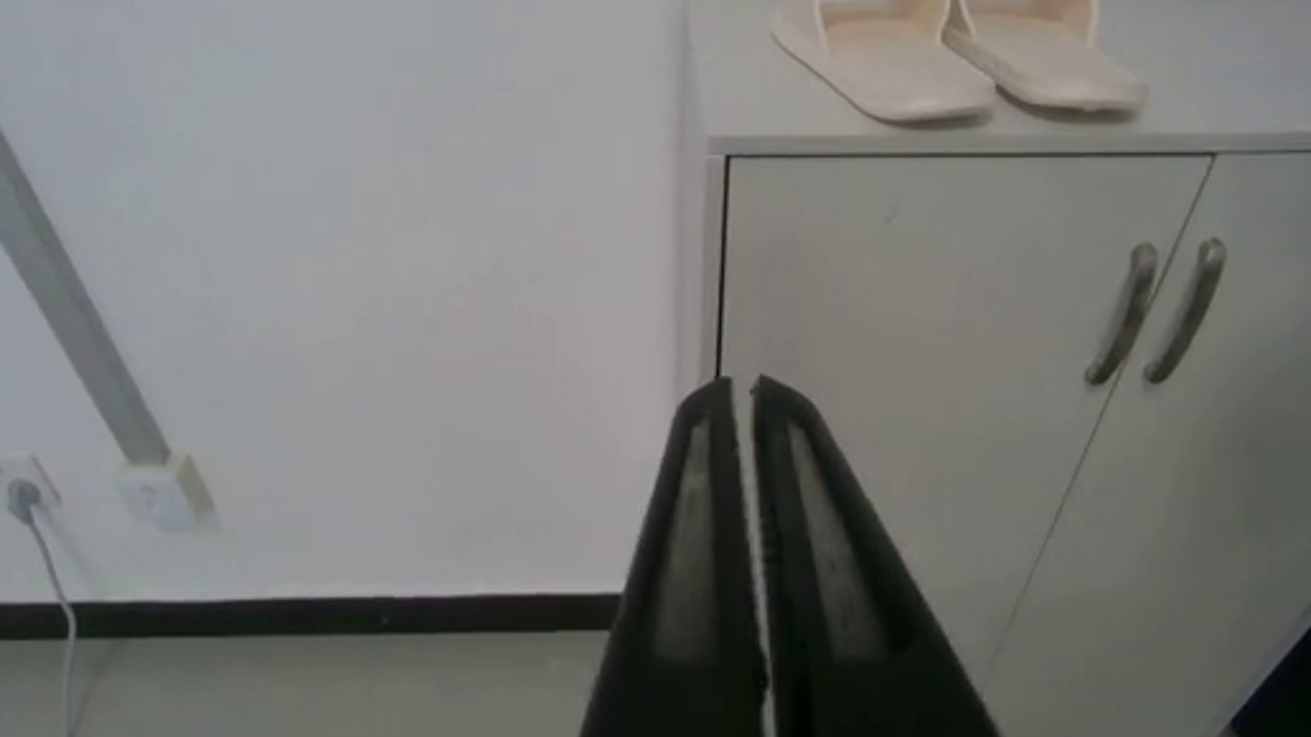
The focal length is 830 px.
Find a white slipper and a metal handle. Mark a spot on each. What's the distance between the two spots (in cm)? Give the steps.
White slipper: at (867, 41), depth ~ 38.5 cm
Metal handle: at (1144, 260), depth ~ 37.2 cm
Difference across the image ~ 16.1 cm
Depth difference = 38.5 - 37.2 = 1.3 cm
Distance = sqrt(difference across the image**2 + depth difference**2) = sqrt(16.1**2 + 1.3**2) = 16.2 cm
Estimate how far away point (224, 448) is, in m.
0.720
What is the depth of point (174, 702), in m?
0.820
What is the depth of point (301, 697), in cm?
82.8
